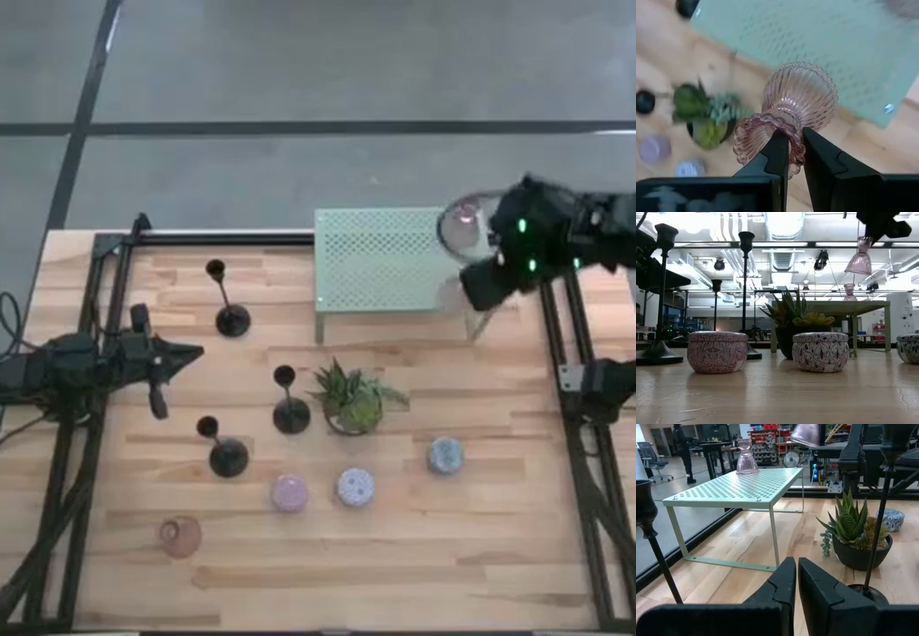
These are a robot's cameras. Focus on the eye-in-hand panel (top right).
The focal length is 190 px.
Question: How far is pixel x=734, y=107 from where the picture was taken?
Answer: About 0.379 metres.

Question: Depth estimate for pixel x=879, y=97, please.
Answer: It's about 0.217 metres away.

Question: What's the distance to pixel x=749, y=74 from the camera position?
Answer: About 0.422 metres from the camera.

